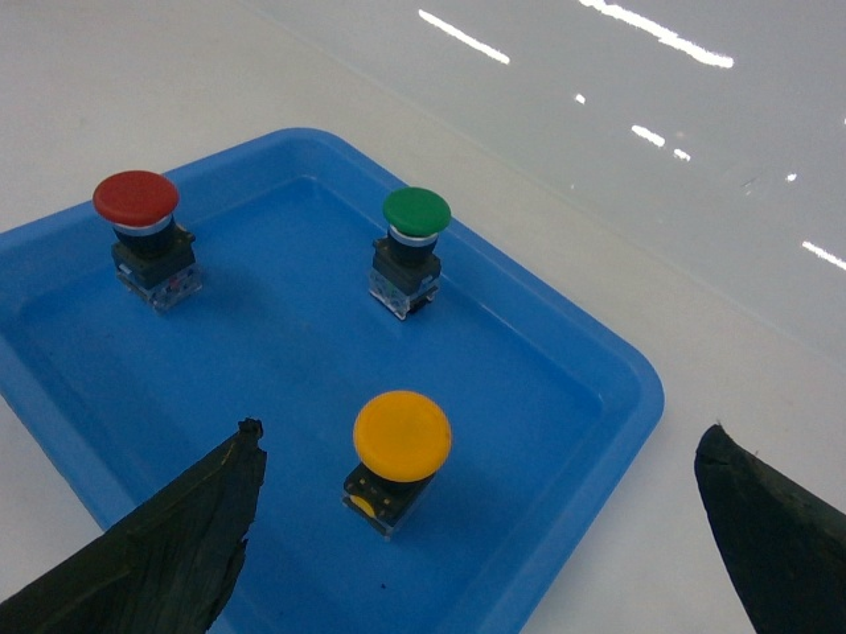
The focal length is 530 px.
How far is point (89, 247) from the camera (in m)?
0.31
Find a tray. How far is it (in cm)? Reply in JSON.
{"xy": [127, 390], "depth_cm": 27.5}
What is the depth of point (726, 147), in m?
0.40
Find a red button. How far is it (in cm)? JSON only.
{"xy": [134, 198], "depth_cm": 26.0}
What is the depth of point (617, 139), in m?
0.44
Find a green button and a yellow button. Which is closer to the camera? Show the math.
Green button: pixel (415, 210), depth ≈ 29.2 cm
Yellow button: pixel (401, 435), depth ≈ 20.5 cm
Compare the depths: 20.5 < 29.2
Answer: yellow button
